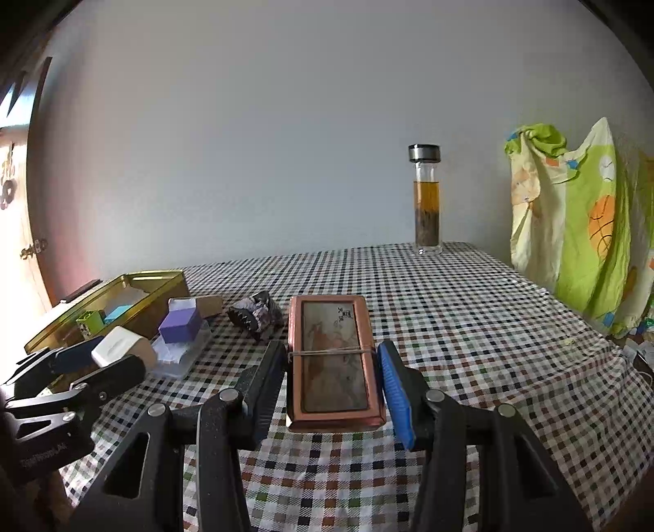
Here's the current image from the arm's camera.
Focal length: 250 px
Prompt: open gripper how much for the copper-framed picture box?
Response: ~3.7 centimeters

